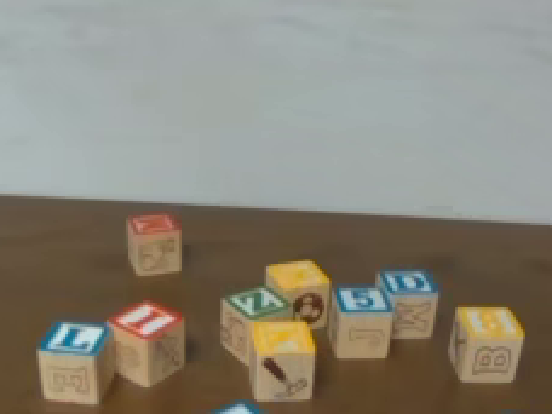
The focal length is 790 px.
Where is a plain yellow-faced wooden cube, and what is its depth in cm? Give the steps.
Location: (284, 354)
Opposite edges: (283, 323), (283, 400)
Apparent size = 400 - 323 = 77 px
Physical size ≈ 4.0 cm
Distance = focal length × physical size / apparent size = 790 × 4.0 / 77 = 41.0 cm
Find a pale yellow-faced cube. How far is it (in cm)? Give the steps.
Location: (487, 330)
Opposite edges: (487, 308), (487, 381)
Apparent size = 381 - 308 = 73 px
Physical size ≈ 4.0 cm
Distance = focal length × physical size / apparent size = 790 × 4.0 / 73 = 43.3 cm
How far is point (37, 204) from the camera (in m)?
0.617
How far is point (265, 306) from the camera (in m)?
0.432
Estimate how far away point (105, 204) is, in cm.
62.2
